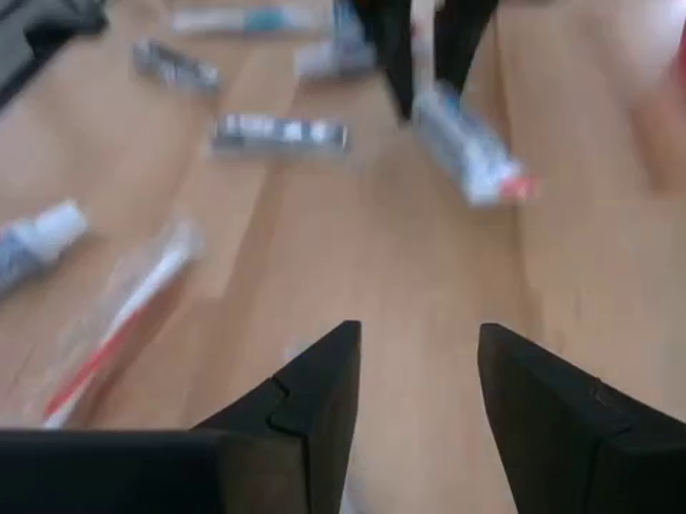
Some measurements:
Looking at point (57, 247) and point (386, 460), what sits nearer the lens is point (386, 460).
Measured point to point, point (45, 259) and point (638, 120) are 0.33 meters apart.
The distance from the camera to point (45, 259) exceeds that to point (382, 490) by 0.07 meters.
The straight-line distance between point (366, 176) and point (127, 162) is 0.14 meters.
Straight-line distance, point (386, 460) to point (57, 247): 0.18 meters.
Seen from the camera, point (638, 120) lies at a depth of 0.27 meters.
